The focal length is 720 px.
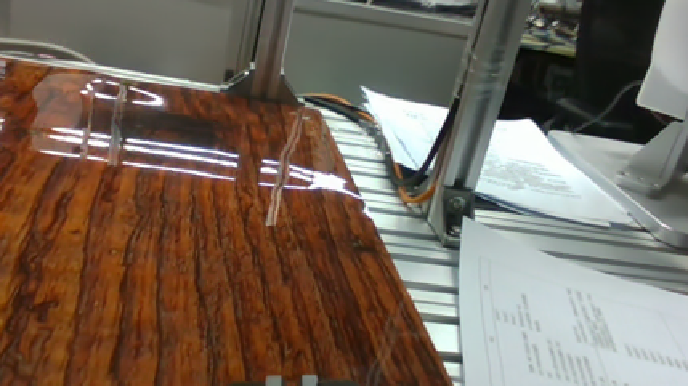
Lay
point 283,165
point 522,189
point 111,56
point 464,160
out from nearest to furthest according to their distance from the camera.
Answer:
point 464,160, point 283,165, point 522,189, point 111,56

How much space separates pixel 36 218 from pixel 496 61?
0.344m

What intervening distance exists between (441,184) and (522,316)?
14.1 centimetres

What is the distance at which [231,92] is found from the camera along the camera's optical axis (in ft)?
2.654

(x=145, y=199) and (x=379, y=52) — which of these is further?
(x=379, y=52)

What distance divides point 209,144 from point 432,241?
0.724 ft

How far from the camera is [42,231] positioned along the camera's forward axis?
0.444 m

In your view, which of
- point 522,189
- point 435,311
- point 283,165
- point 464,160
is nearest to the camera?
point 435,311

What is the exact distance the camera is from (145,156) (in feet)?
1.936

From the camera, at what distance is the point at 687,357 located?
0.488m

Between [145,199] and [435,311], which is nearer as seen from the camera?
[435,311]

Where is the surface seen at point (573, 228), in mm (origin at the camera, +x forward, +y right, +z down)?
(663, 205, 32)

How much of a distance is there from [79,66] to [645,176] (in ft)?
2.020

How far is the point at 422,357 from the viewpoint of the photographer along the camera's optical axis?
1.366 feet

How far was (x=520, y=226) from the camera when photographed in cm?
63.7

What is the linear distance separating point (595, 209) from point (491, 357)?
0.339 meters

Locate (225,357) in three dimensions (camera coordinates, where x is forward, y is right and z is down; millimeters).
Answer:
(373, -61, 85)

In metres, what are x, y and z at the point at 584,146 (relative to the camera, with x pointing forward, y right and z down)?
(0.880, 0.285, -0.055)

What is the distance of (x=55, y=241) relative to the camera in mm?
438

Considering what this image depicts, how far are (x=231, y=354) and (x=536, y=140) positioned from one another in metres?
0.612

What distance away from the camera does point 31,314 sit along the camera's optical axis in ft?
1.203

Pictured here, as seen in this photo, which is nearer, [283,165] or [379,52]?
[283,165]

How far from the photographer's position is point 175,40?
211.7 cm
